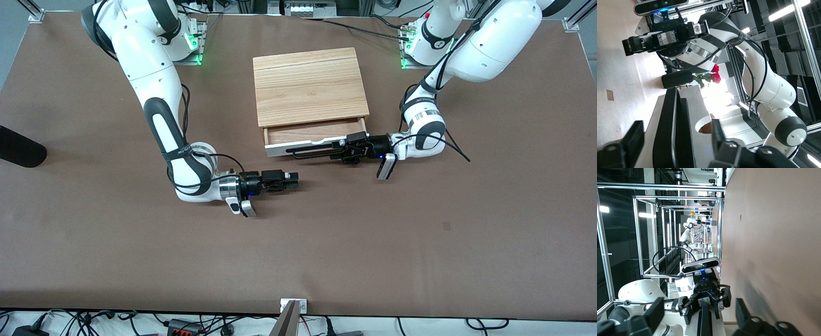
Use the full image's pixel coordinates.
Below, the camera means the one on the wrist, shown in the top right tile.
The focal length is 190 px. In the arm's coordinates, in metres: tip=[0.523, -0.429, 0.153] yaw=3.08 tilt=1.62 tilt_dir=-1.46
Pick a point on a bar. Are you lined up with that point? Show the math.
Bar: pixel (671, 147)
Going straight down, the gripper lands at: (667, 131)
Gap right in the image ~ 0.009 m
Gap up in the image ~ -0.017 m
Image right, in the arm's axes = (cos(yaw), sin(yaw)) = (cos(3.08), sin(3.08)) = (-0.998, 0.062)
Image up, in the arm's axes = (-sin(yaw), cos(yaw)) = (-0.062, -0.998)
Move = gap right * image right + gap up * image up = 0.009 * (-0.998, 0.062) + (-0.017) * (-0.062, -0.998) = (-0.008, 0.018) m
Target = tip + move = (0.523, -0.429) + (-0.008, 0.018) = (0.515, -0.411) m
Distance to move = sqrt((-0.008)**2 + 0.018**2) = 0.01970 m
Lined up (within 0.02 m)? 0.01970 < 0.02, so yes
